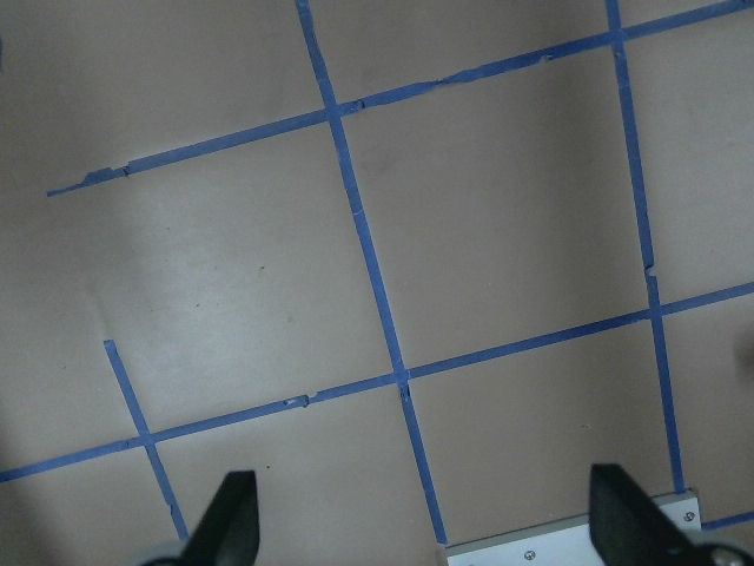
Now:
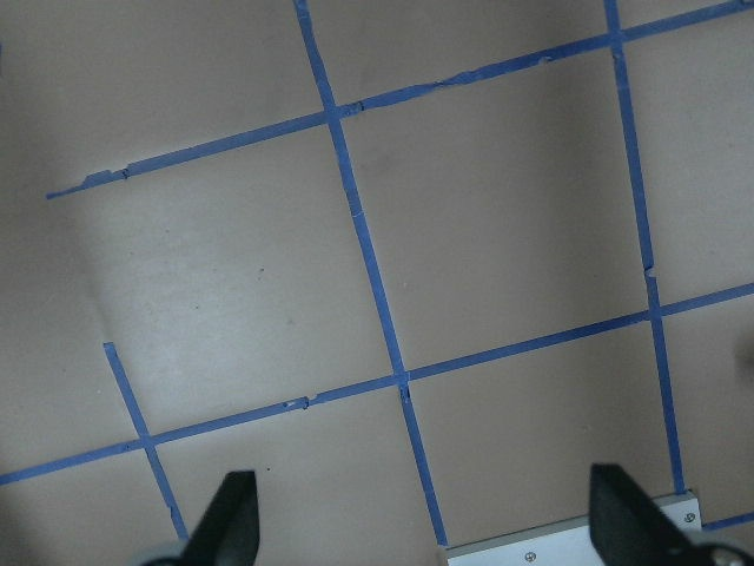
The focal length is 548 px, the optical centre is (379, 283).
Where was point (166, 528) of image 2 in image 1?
[166, 527]
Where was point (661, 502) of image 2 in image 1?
[660, 502]
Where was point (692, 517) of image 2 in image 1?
[691, 516]
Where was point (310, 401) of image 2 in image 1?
[310, 399]
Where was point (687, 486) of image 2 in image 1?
[687, 485]
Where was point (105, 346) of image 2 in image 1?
[105, 343]
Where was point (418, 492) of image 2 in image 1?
[418, 490]
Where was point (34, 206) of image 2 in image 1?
[35, 204]
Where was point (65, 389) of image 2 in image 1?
[65, 387]
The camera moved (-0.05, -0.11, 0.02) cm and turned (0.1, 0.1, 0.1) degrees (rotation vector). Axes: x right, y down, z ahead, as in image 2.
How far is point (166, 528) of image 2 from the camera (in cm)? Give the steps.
Same point in image 1: (166, 527)
Lens distortion: small
With the camera's turn undone = (166, 527) rotated by (-0.1, -0.1, -0.1) degrees = (165, 529)
Parallax in x = 165 - 166 = -1 px, too small to triangulate
Depth by eye ≈ 53.8 cm
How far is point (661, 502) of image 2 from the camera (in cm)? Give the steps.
Same point in image 1: (660, 502)
Lens distortion: small
With the camera's turn undone = (660, 502) rotated by (-0.1, -0.1, -0.1) degrees = (659, 502)
Parallax in x = 659 - 661 = -2 px, too small to triangulate
Depth by eye ≈ 53.8 cm
